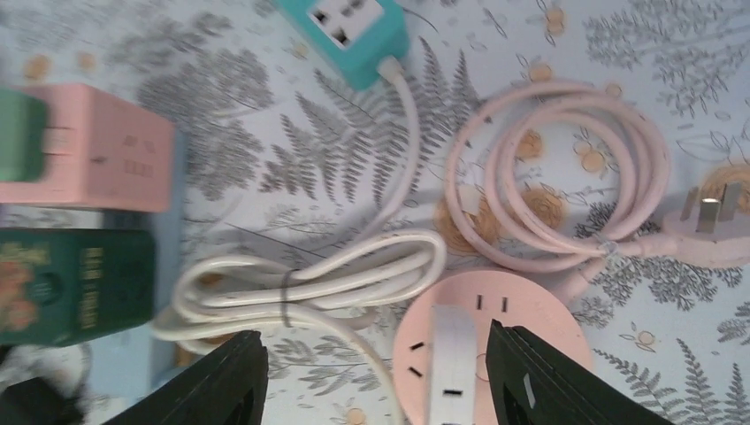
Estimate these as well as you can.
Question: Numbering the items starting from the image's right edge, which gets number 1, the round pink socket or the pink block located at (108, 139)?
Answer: The round pink socket

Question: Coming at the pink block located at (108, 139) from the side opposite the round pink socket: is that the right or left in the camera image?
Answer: Left

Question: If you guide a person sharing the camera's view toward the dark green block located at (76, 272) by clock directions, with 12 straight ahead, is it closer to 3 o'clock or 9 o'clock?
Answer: 9 o'clock

